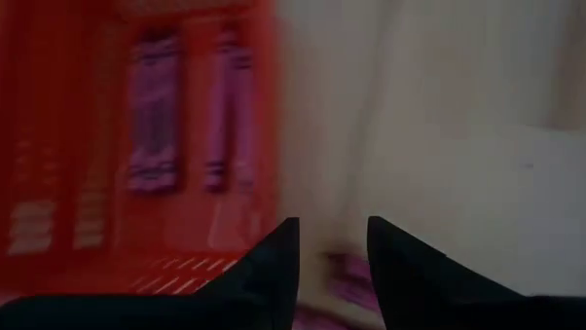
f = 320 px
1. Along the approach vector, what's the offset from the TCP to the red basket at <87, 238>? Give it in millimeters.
35 millimeters
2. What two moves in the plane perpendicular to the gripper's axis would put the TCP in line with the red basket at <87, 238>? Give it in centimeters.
left: 11.5 centimeters and down: 2.5 centimeters
